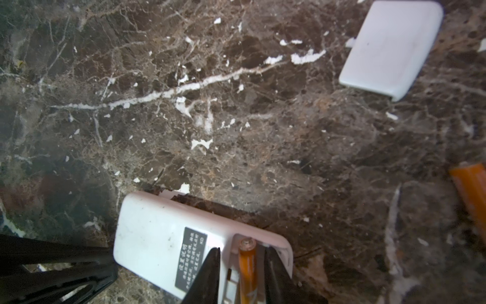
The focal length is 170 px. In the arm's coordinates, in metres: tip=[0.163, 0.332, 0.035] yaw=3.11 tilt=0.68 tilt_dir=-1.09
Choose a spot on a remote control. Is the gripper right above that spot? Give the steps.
Remote control: at (157, 237)
Spot straight below the gripper: (239, 255)
Offset right in the picture ~ -0.062 m
Offset up in the picture ~ 0.002 m
Picture right, in the arm's axes = (cos(yaw), sin(yaw)) = (cos(3.11), sin(3.11)) = (-1.000, 0.032)
Picture up, in the arm's axes = (-sin(yaw), cos(yaw)) = (-0.032, -1.000)
Move = offset right * picture right + offset up * picture up = -0.062 * (-1.000, 0.032) + 0.002 * (-0.032, -1.000) = (0.062, -0.004) m
Target = tip + move = (0.163, 0.332) + (0.062, -0.004) = (0.225, 0.328) m
Distance to move = sqrt(0.062**2 + (-0.004)**2) = 0.062 m
Lined up (within 0.02 m)? 0.062 >= 0.02, so no
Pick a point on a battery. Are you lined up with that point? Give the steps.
Battery: at (247, 265)
Spot straight below the gripper: (239, 255)
Offset right in the picture ~ 0.004 m
Offset up in the picture ~ -0.004 m
Picture right, in the arm's axes = (cos(yaw), sin(yaw)) = (cos(3.11), sin(3.11)) = (-1.000, 0.032)
Picture up, in the arm's axes = (-sin(yaw), cos(yaw)) = (-0.032, -1.000)
Move = offset right * picture right + offset up * picture up = 0.004 * (-1.000, 0.032) + (-0.004) * (-0.032, -1.000) = (-0.004, 0.004) m
Target = tip + move = (0.163, 0.332) + (-0.004, 0.004) = (0.159, 0.336) m
Distance to move = sqrt((-0.004)**2 + 0.004**2) = 0.006 m
Lined up (within 0.02 m)? 0.006 < 0.02, so yes
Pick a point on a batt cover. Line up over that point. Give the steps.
Batt cover: at (391, 47)
Spot straight below the gripper: (239, 255)
Offset right in the picture ~ 0.083 m
Offset up in the picture ~ 0.106 m
Picture right, in the arm's axes = (cos(yaw), sin(yaw)) = (cos(3.11), sin(3.11)) = (-1.000, 0.032)
Picture up, in the arm's axes = (-sin(yaw), cos(yaw)) = (-0.032, -1.000)
Move = offset right * picture right + offset up * picture up = 0.083 * (-1.000, 0.032) + 0.106 * (-0.032, -1.000) = (-0.086, -0.103) m
Target = tip + move = (0.163, 0.332) + (-0.086, -0.103) = (0.077, 0.229) m
Distance to move = sqrt((-0.086)**2 + (-0.103)**2) = 0.134 m
Lined up already (within 0.02 m)? 0.134 >= 0.02, so no
